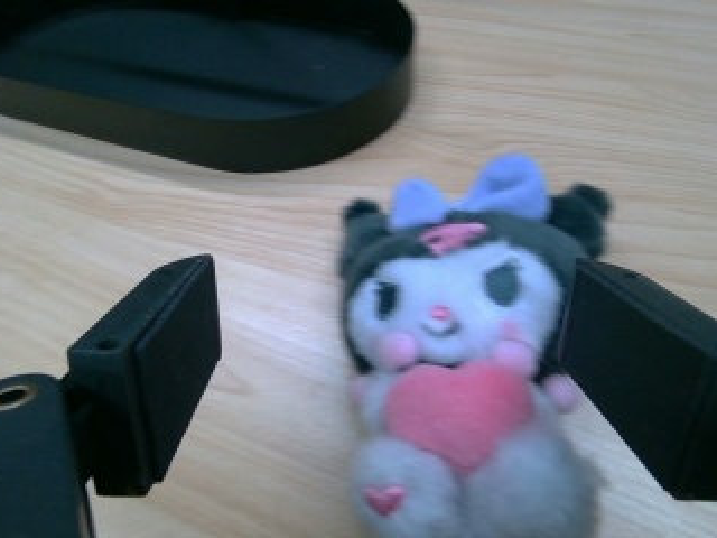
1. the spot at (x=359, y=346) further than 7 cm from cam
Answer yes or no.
yes
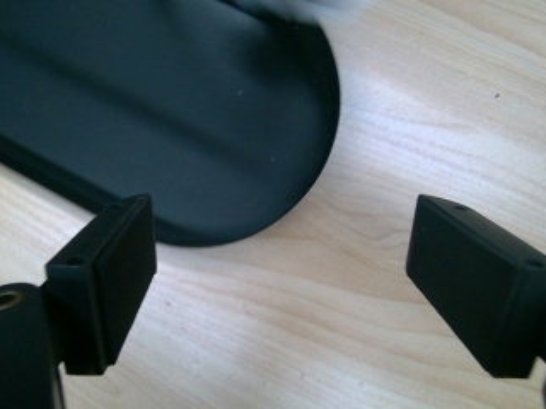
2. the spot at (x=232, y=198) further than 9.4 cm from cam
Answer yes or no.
yes
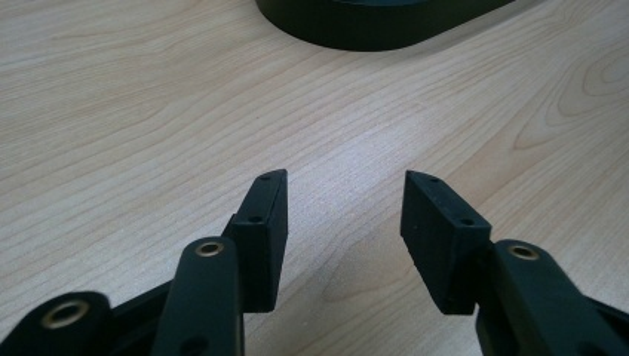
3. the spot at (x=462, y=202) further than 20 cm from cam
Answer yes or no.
no
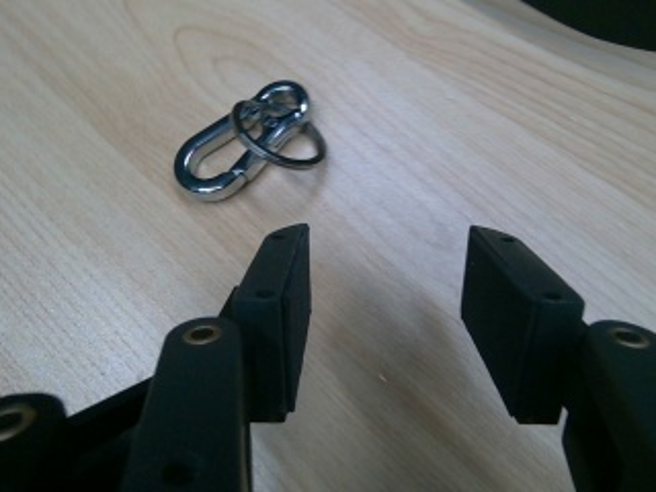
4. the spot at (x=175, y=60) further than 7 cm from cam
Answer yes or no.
yes
